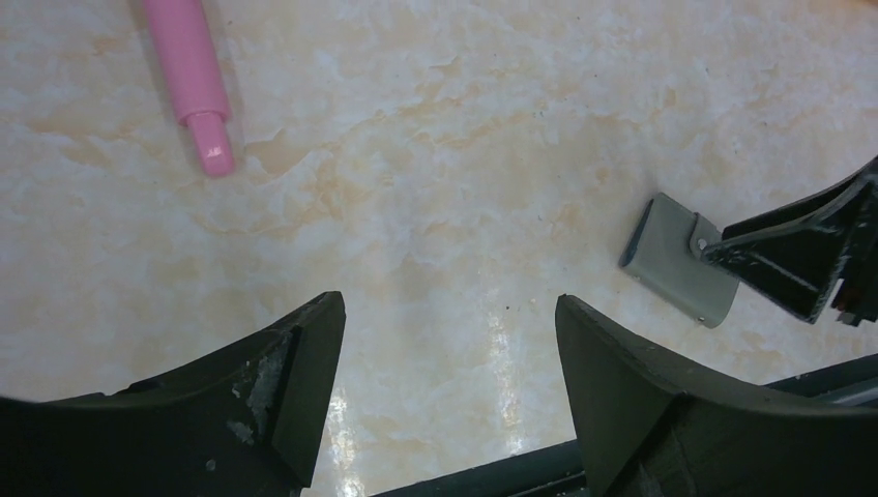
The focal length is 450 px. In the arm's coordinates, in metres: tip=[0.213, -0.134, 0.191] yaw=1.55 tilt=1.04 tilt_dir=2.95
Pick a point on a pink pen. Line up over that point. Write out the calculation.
Pink pen: pixel (199, 114)
Spot straight below the gripper: (373, 311)
Error right in the picture ≈ -0.115 m
Error up in the picture ≈ 0.119 m
Picture right, in the arm's axes = (cos(yaw), sin(yaw)) = (cos(1.55), sin(1.55)) = (0.021, 1.000)
Picture up, in the arm's axes = (-sin(yaw), cos(yaw)) = (-1.000, 0.021)
Move = error right × picture right + error up × picture up = -0.115 × (0.021, 1.000) + 0.119 × (-1.000, 0.021) = (-0.121, -0.113) m
Target = tip + move = (0.213, -0.134) + (-0.121, -0.113) = (0.092, -0.247) m
Distance to move = √((-0.121)² + (-0.113)²) = 0.166 m
Lined up already (within 0.02 m)? 0.166 ≥ 0.02, so no
